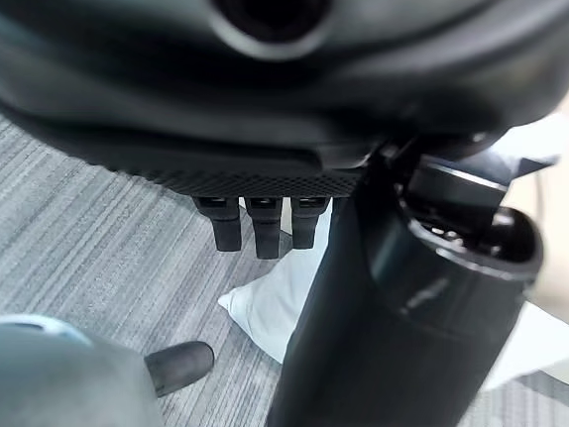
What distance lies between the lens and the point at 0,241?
0.518 m

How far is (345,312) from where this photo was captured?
69 mm

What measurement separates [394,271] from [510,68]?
1.53 inches

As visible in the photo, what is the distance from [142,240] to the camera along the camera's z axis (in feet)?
1.897

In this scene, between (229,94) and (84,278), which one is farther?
(84,278)

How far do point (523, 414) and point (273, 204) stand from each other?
39.45 inches

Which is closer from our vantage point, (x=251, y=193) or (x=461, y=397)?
(x=461, y=397)

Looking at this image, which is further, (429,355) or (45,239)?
(45,239)

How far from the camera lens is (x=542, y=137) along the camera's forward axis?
0.204 ft

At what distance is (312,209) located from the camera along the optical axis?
0.396ft

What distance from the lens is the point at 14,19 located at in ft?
0.153

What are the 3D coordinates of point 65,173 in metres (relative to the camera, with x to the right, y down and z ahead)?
(-0.401, -0.072, 0.577)

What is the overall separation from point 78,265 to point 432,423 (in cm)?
61.4

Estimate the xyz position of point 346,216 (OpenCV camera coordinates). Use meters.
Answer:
(0.015, 0.001, 0.073)

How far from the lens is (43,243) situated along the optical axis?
21.03 inches

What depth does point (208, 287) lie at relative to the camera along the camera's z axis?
584 mm

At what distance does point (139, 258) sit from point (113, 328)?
4.95 inches
